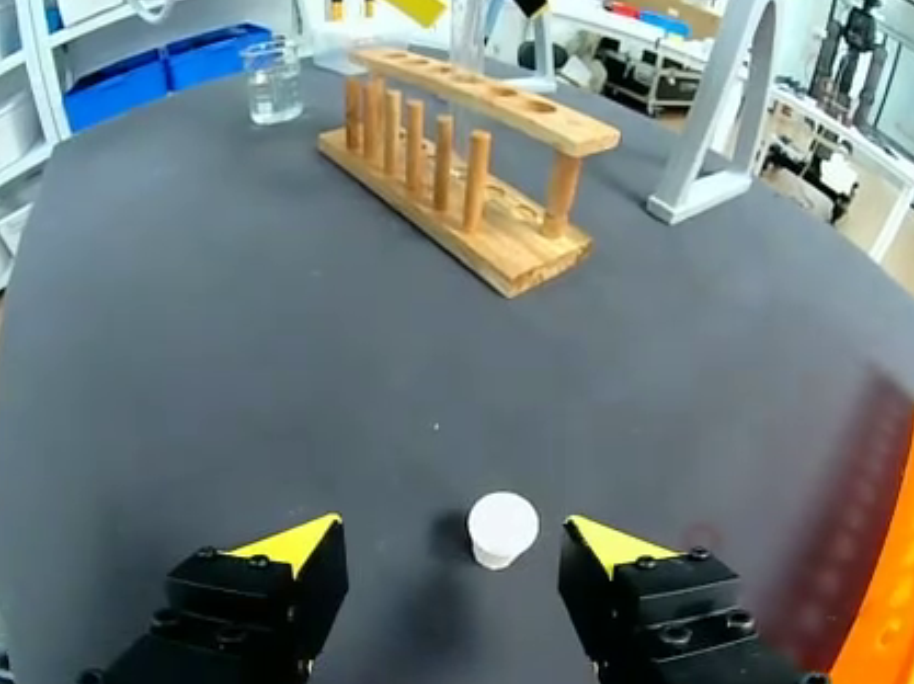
Edge to edge, how wide is the white stopper at (503, 522)? (Unit: millimeters)
24 millimetres
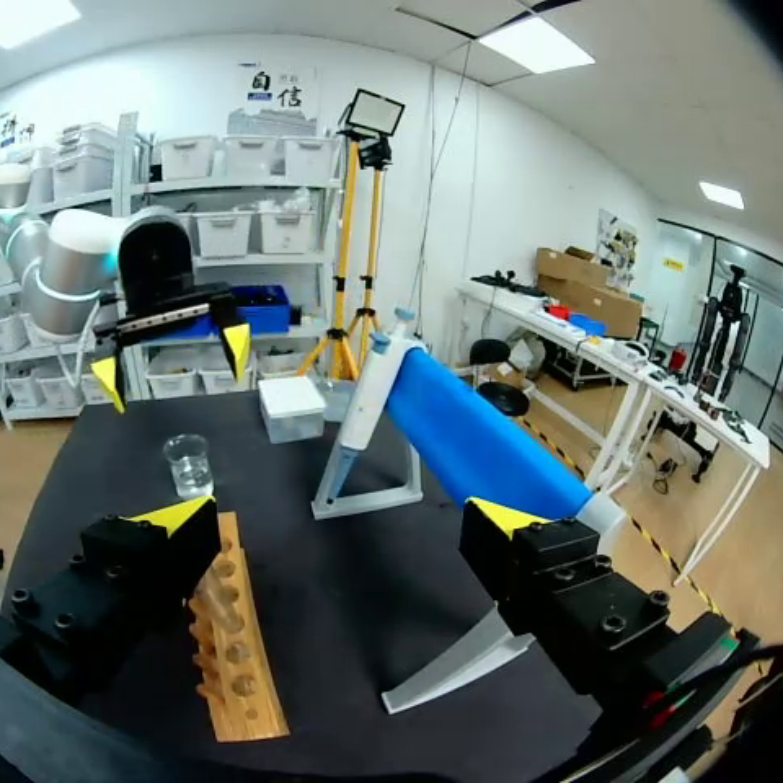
Edge to edge, how wide is the white box at (291, 400)? (Unit: millimeters)
110 millimetres
